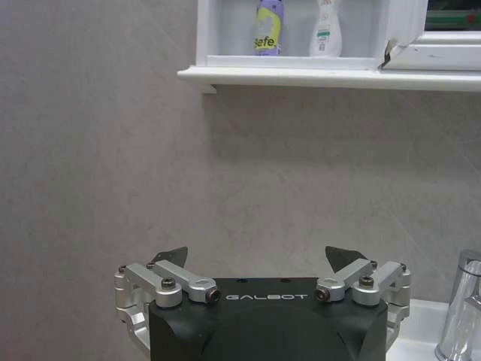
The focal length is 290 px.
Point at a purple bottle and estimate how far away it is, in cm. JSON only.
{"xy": [269, 20], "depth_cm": 44.2}
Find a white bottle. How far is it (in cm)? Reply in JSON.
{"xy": [326, 41], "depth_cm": 43.0}
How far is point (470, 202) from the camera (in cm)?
50.3
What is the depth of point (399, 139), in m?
0.51
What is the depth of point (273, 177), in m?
0.55
